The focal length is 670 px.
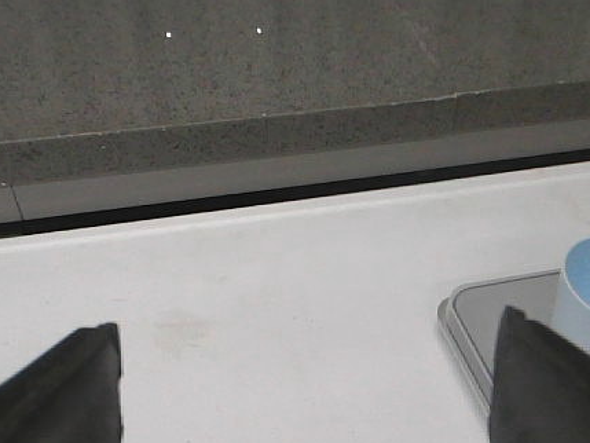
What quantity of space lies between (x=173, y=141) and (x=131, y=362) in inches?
6.94

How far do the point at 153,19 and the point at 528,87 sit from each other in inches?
14.40

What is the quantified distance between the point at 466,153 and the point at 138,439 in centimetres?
38.1

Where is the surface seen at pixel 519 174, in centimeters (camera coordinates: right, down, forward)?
(21.6, -4.6, 64.7)

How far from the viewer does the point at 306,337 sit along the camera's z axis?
497 millimetres

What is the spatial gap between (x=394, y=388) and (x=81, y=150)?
0.297 meters

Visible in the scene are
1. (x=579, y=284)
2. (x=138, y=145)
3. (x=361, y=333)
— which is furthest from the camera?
(x=138, y=145)

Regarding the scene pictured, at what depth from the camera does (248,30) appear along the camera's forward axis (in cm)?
65.7

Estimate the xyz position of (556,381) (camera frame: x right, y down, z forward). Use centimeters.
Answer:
(3.6, 2.2, 9.3)

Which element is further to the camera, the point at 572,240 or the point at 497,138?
the point at 497,138

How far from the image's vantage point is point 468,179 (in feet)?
2.098

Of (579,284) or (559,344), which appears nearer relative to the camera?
(559,344)

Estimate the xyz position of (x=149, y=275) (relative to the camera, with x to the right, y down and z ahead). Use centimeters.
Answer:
(-11.6, 4.3, 54.2)

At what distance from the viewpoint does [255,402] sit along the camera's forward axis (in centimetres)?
45.7

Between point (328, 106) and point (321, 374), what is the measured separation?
0.217 meters

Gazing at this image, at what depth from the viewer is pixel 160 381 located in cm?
46.9

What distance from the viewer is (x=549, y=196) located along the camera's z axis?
62.1cm

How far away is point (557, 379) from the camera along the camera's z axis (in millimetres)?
93

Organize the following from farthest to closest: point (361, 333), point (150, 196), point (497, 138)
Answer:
point (497, 138)
point (150, 196)
point (361, 333)

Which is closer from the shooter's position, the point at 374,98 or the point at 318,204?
the point at 374,98

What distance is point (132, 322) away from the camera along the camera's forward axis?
1.661 feet

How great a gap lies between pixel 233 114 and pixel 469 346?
25.6cm

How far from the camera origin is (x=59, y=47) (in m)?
0.628
